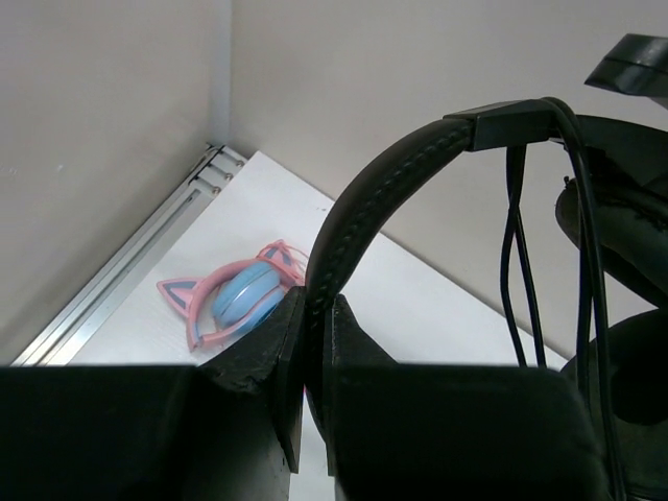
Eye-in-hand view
> For the point at (434, 339) and the earcups at (626, 365), whose distance to the camera is larger?
point at (434, 339)
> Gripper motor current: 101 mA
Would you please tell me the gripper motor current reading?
The gripper motor current is 101 mA.
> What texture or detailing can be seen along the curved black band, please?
A line of raised stitching
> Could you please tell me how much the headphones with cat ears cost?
I'm sorry, but the photo can't show what they cost.
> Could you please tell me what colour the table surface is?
White
